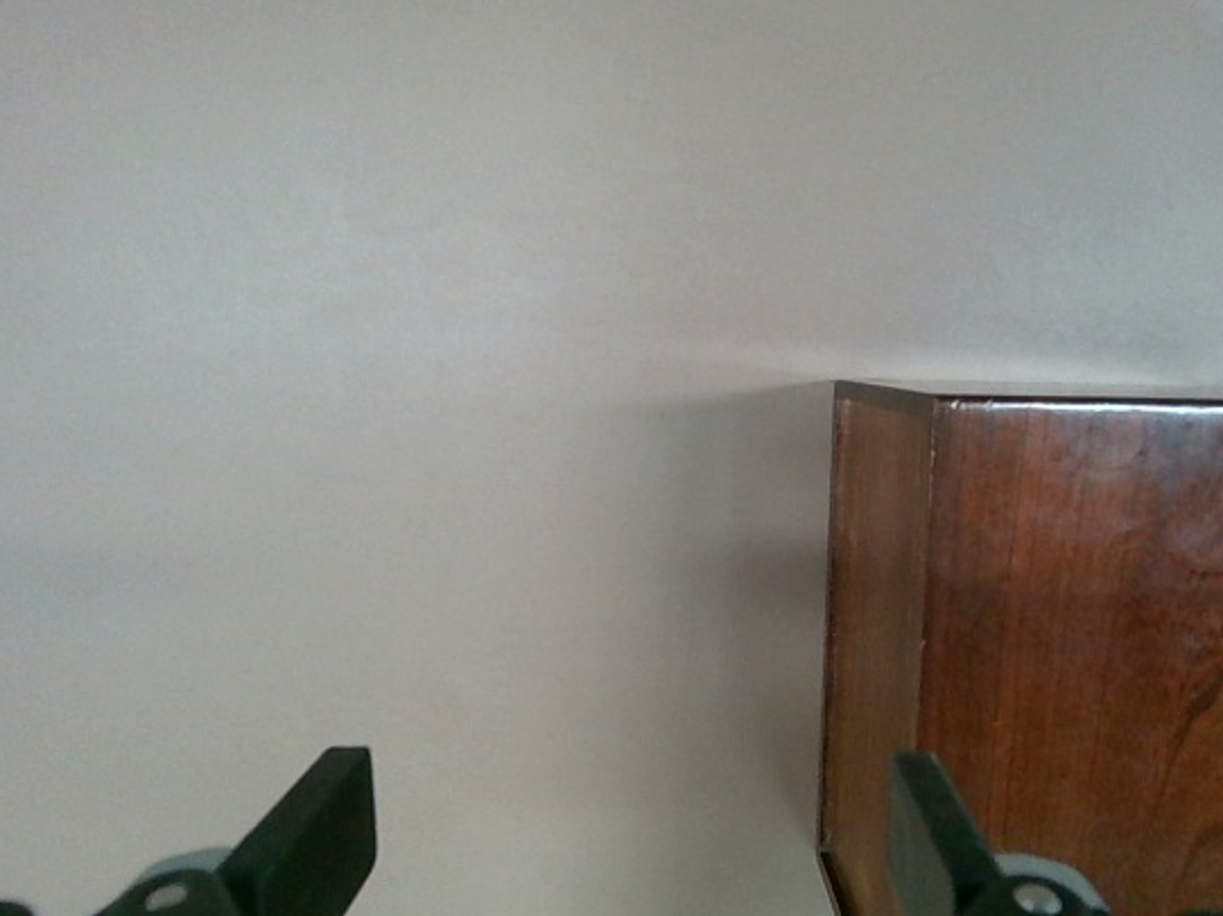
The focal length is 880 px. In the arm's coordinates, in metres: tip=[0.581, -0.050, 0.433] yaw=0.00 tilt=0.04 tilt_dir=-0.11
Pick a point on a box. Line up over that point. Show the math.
Box: at (1151, 661)
Going straight down, the gripper lands at: (647, 499)
Error right in the image ≈ 0.234 m
Error up in the image ≈ -0.054 m
Image right, in the arm's axes = (cos(yaw), sin(yaw)) = (cos(0.00), sin(0.00)) = (1.000, 0.000)
Image up, in the arm's axes = (-sin(yaw), cos(yaw)) = (0.000, 1.000)
Move = error right × image right + error up × image up = 0.234 × (1.000, 0.000) + (-0.054) × (0.000, 1.000) = (0.234, -0.054) m
New position = tip + move = (0.581, -0.050) + (0.234, -0.054) = (0.815, -0.104) m
Length of the move = √(0.234² + (-0.054)²) = 0.240 m
Lined up before moving (within 0.02 m)? 0.240 ≥ 0.02, so no
